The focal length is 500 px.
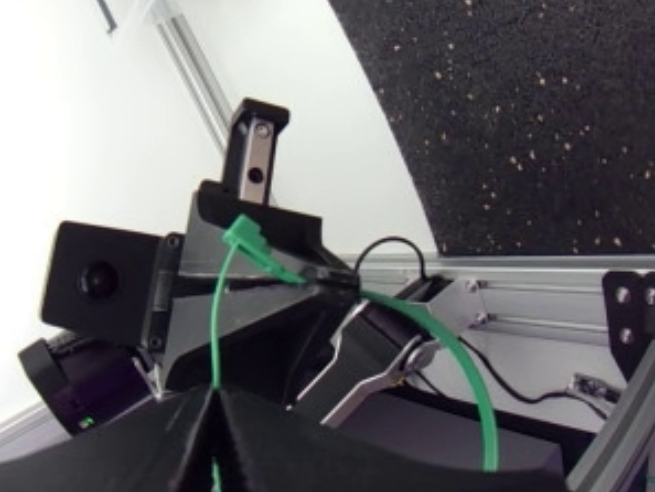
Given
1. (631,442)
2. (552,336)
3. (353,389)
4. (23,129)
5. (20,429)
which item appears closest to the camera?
(631,442)

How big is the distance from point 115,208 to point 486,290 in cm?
56.9

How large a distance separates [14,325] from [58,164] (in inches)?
10.46

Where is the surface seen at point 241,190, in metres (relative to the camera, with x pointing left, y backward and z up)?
(0.033, -0.192, 0.021)

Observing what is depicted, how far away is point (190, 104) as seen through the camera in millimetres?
822

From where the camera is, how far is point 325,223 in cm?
76.1

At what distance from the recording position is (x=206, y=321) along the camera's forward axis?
0.14m

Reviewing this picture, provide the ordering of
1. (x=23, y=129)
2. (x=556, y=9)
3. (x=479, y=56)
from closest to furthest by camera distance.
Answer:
(x=556, y=9)
(x=479, y=56)
(x=23, y=129)

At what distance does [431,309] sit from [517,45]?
0.897ft

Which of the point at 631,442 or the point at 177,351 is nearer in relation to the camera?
the point at 177,351

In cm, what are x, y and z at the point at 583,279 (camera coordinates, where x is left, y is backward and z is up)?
(-23.0, -40.5, -2.6)

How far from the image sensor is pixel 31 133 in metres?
0.67

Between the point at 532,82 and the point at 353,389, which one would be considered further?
the point at 353,389

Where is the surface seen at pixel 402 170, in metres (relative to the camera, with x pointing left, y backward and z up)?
(-0.089, -0.578, 0.087)

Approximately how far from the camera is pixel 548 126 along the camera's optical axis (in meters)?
0.39

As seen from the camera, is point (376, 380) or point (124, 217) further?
point (124, 217)

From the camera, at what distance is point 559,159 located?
40.1cm

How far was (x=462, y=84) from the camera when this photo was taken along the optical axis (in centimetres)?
44.1

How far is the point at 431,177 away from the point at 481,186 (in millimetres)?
66

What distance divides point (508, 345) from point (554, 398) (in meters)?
0.09

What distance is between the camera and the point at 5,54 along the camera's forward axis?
644 mm

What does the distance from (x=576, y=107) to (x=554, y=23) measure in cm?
6.8

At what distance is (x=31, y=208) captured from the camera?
674 millimetres
